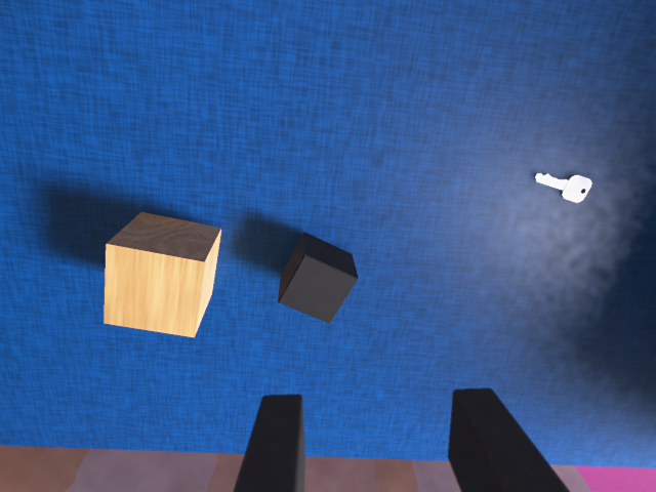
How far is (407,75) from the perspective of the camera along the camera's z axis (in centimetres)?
26.4

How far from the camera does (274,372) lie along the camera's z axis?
35.8cm

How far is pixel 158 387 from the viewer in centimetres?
35.8

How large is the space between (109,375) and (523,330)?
14.37 inches

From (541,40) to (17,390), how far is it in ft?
1.614

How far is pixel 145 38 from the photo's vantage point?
0.247 metres

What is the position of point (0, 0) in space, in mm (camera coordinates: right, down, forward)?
(-192, -144, 235)

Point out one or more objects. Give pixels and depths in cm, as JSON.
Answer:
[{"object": "block", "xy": [317, 278], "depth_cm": 27.5}, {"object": "cube", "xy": [160, 274], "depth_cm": 24.9}, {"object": "key", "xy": [567, 186], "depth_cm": 29.9}]

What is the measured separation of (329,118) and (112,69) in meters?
0.141

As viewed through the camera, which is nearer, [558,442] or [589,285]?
[589,285]

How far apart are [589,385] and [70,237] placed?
0.473 meters

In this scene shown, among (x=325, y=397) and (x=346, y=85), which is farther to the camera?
(x=325, y=397)

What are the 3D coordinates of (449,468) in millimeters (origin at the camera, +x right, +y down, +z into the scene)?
(227, 417, 751)

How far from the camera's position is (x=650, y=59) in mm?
269

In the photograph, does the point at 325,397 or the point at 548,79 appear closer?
the point at 548,79

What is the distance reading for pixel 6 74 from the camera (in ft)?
0.823

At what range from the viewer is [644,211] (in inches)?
12.38

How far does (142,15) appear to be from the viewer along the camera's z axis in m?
0.242
